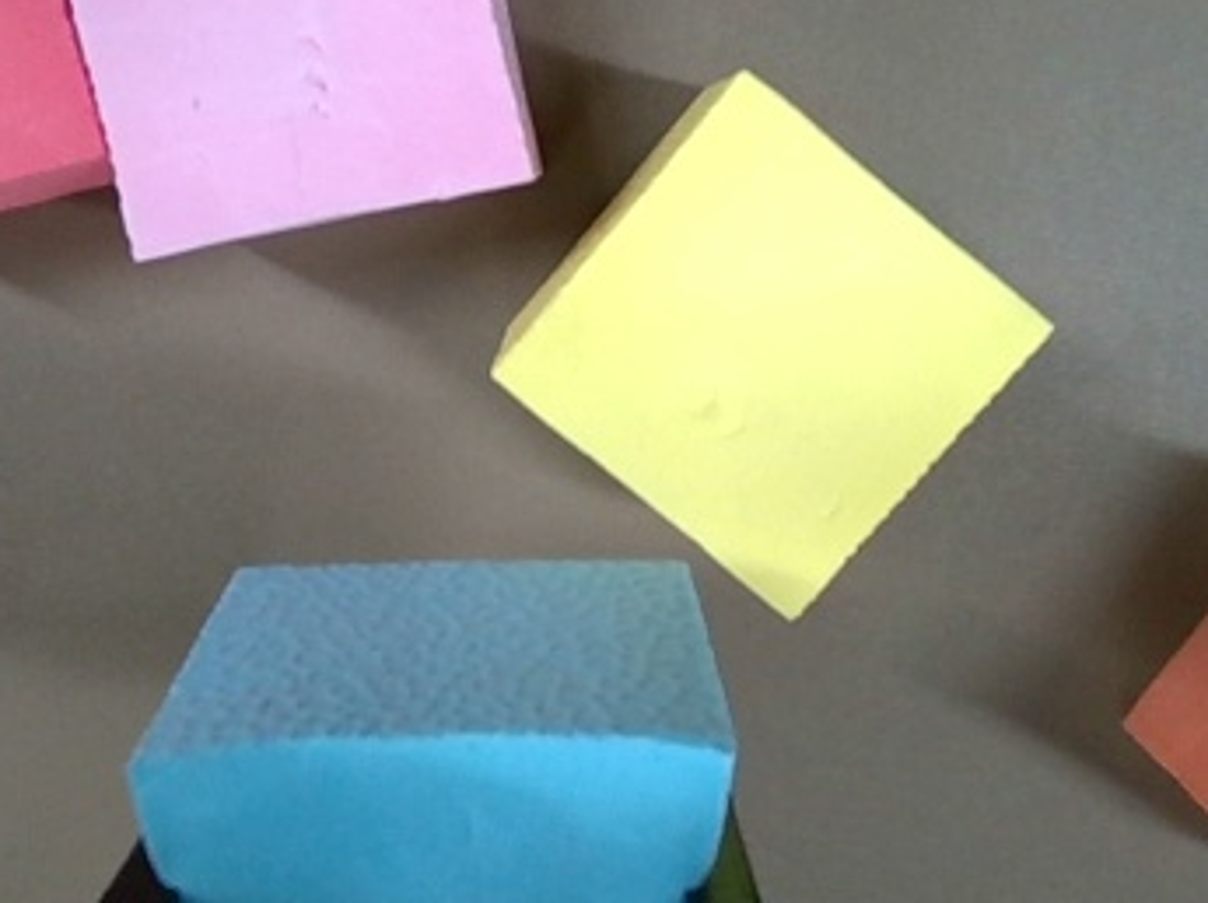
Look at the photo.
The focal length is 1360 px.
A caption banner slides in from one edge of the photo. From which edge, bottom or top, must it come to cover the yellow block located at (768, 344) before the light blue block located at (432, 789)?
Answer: Top
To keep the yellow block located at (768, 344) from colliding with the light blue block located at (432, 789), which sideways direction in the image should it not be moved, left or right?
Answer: Left
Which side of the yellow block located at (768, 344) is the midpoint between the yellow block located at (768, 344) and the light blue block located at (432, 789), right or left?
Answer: Left
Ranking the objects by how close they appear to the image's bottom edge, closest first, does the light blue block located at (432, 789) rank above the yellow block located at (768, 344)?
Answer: Yes
